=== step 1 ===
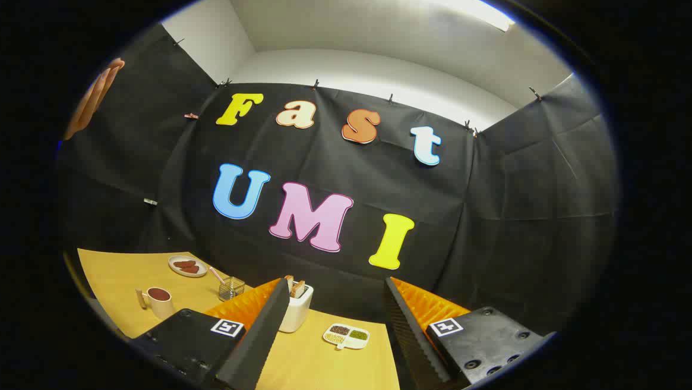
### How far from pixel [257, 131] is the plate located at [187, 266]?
~92 centimetres

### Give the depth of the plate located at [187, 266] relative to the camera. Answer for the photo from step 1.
Around 63 centimetres.

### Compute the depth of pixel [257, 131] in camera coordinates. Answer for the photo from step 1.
That's 99 centimetres.

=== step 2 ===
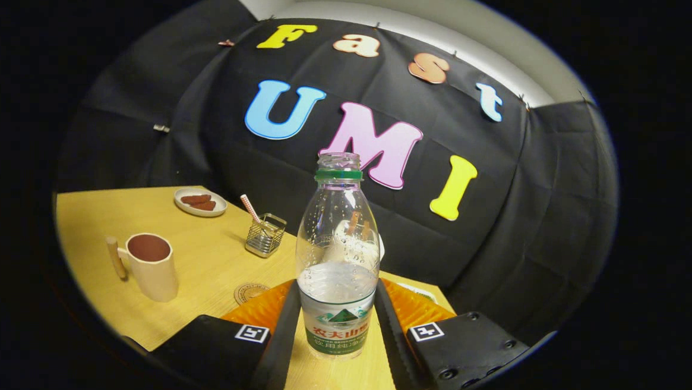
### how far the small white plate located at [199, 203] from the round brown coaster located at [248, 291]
It's about 47 centimetres.

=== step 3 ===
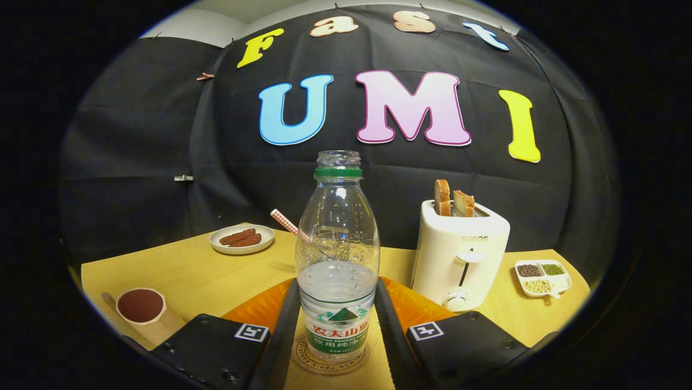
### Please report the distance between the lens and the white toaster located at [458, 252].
About 19 centimetres.

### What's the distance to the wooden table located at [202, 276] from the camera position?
It's about 30 centimetres away.

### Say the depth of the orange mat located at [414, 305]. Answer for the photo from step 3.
It's 10 centimetres away.

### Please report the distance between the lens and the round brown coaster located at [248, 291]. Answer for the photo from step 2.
Estimated at 28 centimetres.

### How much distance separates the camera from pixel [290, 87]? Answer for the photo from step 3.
That's 63 centimetres.

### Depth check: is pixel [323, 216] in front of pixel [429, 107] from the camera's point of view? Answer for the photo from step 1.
yes

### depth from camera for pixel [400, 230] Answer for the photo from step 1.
Roughly 87 centimetres.

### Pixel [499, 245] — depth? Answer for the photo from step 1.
About 65 centimetres from the camera.

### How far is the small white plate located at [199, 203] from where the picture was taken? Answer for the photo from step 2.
Approximately 55 centimetres.

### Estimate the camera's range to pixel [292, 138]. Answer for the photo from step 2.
Its depth is about 72 centimetres.

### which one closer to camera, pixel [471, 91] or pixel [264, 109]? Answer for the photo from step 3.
Pixel [471, 91] is closest.

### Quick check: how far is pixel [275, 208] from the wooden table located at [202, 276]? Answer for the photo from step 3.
approx 45 centimetres

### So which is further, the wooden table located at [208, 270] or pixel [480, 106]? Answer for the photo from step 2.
That's pixel [480, 106].

